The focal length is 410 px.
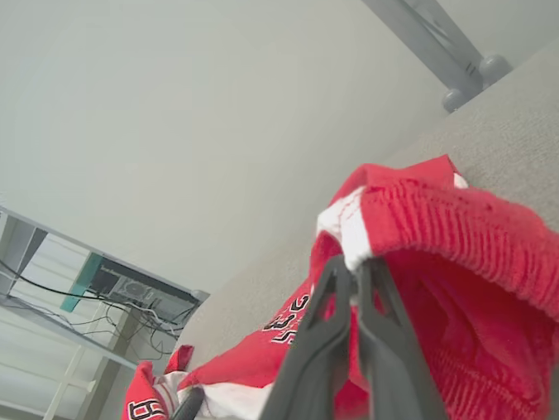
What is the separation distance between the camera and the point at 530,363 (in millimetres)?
121

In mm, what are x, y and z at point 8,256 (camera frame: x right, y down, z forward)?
(-799, 141, 1350)

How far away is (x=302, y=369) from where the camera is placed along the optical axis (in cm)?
6.7

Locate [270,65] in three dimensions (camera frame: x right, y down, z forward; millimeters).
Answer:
(-11, -227, 667)

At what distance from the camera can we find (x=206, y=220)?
3.228 ft

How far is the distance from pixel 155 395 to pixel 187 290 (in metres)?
0.750

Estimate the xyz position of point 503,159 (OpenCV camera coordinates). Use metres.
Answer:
(0.158, -0.036, 0.268)

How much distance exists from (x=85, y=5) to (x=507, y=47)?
628mm

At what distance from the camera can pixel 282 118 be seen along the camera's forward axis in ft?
2.410

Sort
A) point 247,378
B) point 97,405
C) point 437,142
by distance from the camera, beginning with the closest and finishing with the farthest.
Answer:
point 247,378 < point 437,142 < point 97,405

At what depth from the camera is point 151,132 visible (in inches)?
32.47

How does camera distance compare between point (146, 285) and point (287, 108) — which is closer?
point (287, 108)

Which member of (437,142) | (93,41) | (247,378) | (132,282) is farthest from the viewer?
(132,282)

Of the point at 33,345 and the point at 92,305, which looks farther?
the point at 33,345

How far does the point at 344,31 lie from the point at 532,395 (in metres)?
0.576

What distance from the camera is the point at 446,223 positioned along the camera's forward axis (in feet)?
0.317

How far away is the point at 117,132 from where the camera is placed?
844mm

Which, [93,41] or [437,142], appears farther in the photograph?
[93,41]

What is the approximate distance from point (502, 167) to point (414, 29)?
1.270 feet

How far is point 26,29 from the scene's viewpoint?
726mm

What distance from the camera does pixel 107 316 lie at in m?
1.852

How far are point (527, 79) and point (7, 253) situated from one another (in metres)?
1.455

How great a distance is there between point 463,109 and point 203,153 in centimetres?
57.1
